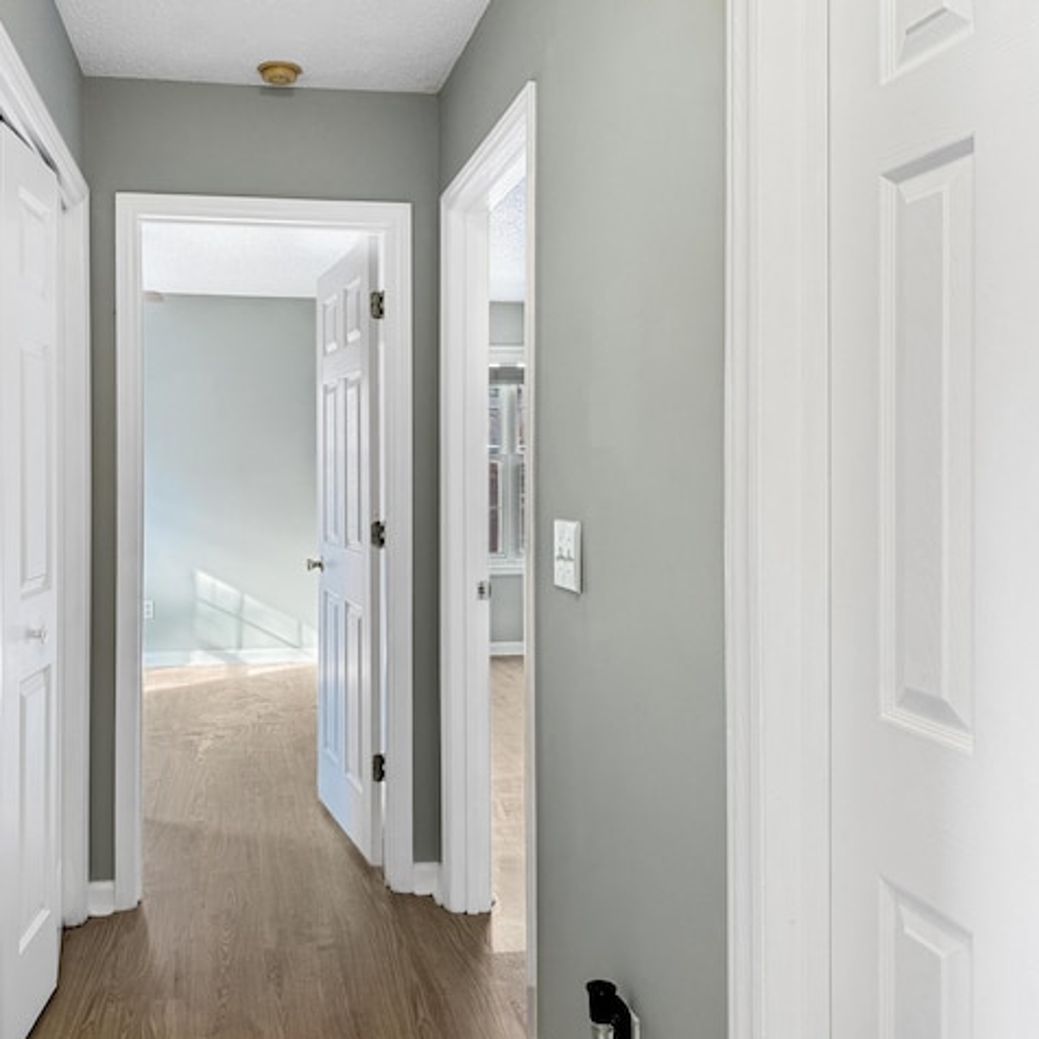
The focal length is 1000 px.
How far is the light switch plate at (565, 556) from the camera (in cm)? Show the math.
Endpoints: (567, 519), (567, 591)
Real size ≈ 13.5 cm
Apparent size = 591 - 519 = 72 px
Depth = focal length * real size / apparent size = 1000 * 13.5 / 72 = 187.5 cm
